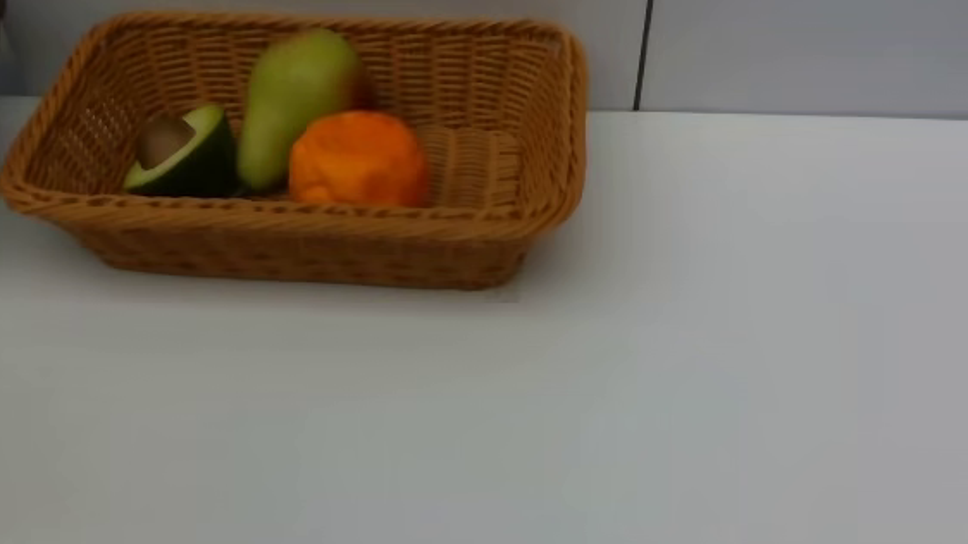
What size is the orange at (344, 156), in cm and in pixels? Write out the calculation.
True size ≈ 7.1 cm
Edge pixels: (292, 155), (426, 159)
Size in pixels = √((426 − 292)² + (159 − 155)²) = 134 px
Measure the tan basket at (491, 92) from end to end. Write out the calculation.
True size ≈ 29.4 cm
Edge pixels: (15, 143), (585, 157)
Size in pixels = √((585 − 15)² + (157 − 143)²) = 570 px
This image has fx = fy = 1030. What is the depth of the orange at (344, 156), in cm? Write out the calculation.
Distance = focal length × true size ÷ size in pixels = 1030 × 7.1 ÷ 134 = 54.6 cm
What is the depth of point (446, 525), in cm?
45.6
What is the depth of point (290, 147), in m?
0.579
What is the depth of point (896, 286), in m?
0.556
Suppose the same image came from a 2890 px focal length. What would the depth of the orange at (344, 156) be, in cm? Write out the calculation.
Distance = focal length × true size ÷ size in pixels = 2890 × 7.1 ÷ 134 = 153.1 cm
